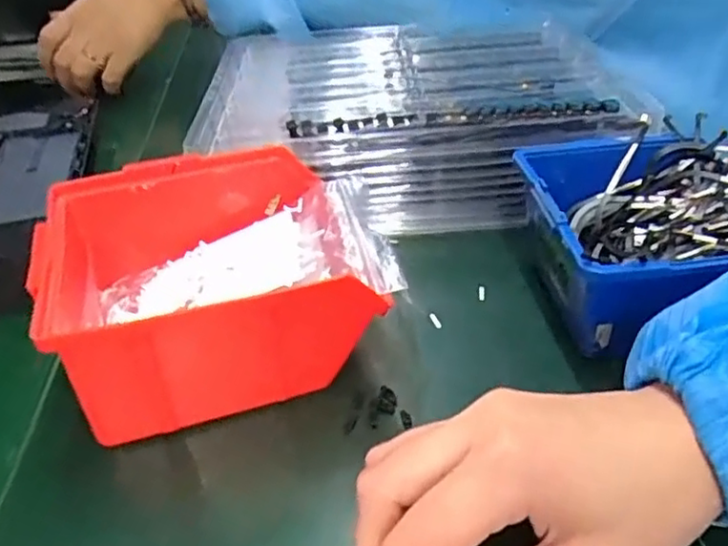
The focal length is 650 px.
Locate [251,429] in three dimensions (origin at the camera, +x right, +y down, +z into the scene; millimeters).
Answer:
(-48, 67, 284)

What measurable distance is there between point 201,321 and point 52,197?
0.419 feet

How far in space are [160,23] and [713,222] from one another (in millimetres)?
480

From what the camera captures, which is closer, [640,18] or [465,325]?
[465,325]

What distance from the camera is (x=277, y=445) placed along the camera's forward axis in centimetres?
27.7

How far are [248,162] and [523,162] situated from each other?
0.143m

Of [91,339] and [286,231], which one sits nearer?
[91,339]

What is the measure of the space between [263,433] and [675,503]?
16.4 cm

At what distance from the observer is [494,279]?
353mm

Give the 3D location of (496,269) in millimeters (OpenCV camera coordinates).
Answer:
(74, -2, 360)

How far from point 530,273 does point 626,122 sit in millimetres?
109

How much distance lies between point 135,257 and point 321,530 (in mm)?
183

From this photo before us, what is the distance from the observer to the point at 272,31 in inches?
21.30

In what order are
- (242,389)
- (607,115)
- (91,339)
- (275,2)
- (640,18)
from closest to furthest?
(91,339), (242,389), (607,115), (275,2), (640,18)

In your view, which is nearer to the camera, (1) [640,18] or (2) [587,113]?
(2) [587,113]

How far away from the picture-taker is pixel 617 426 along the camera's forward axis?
198 mm

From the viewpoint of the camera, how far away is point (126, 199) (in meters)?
0.337

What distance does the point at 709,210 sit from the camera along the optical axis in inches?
12.29

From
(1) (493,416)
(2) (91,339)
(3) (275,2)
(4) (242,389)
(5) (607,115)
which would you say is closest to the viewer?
(1) (493,416)

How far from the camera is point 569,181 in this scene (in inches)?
13.72

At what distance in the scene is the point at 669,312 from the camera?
25.7 centimetres

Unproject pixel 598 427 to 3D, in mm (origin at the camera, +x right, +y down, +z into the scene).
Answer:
(72, 47, 196)

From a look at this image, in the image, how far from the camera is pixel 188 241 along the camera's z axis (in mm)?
360
